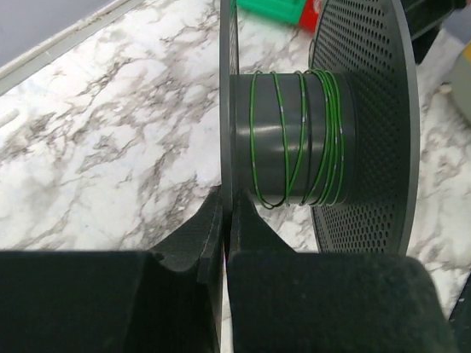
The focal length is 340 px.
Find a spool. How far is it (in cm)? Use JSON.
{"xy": [362, 199], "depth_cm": 15.8}
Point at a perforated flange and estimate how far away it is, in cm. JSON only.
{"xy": [362, 39], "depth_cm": 15.7}
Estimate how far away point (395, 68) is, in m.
0.127
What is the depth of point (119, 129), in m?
0.497
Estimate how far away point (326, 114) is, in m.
0.169
